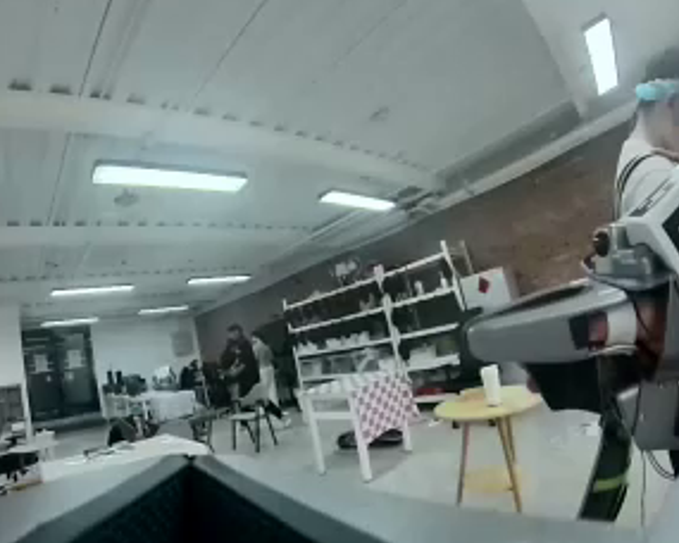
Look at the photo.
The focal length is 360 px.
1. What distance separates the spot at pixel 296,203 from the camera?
Maybe 15.0 feet.
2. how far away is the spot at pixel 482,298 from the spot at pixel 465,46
8.8 feet or so.
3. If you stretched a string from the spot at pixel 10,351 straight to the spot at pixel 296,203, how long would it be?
About 15.9 feet.
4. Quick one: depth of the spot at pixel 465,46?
It's 8.3 feet away.
